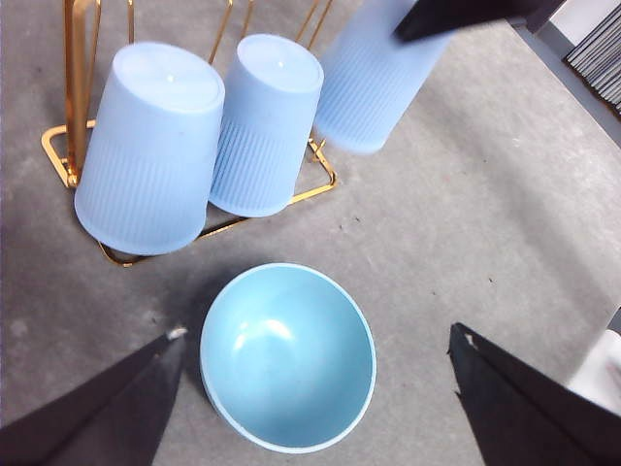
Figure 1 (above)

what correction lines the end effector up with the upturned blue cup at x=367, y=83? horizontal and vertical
Move 33 mm right and 62 mm up to align with the upturned blue cup at x=367, y=83.

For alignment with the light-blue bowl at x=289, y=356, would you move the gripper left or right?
Pretty sure it's left.

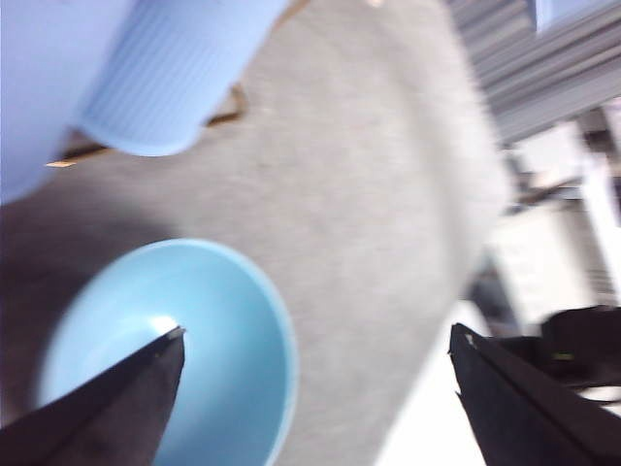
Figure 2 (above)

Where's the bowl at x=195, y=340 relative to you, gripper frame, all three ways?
Roughly 69 mm left, 70 mm down and 103 mm forward.

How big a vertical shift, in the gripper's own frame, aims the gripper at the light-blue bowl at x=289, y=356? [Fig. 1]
You need 130 mm down.

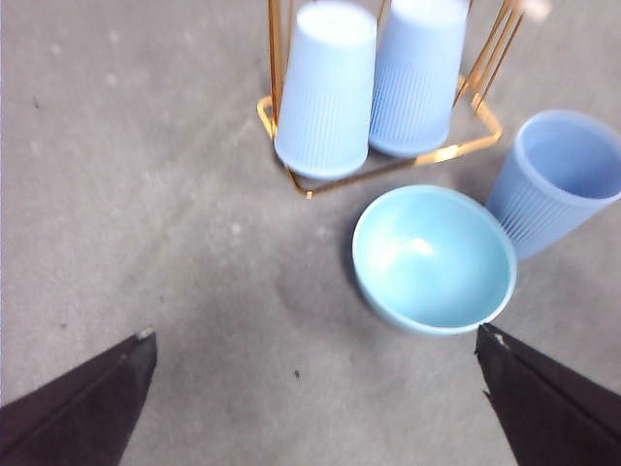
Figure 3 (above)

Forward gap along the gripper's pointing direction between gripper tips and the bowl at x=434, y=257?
241 mm from the fingertips.

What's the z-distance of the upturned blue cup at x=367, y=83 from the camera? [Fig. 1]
That's 306 mm.

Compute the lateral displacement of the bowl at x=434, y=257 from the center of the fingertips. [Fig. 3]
Probably 98 mm right.

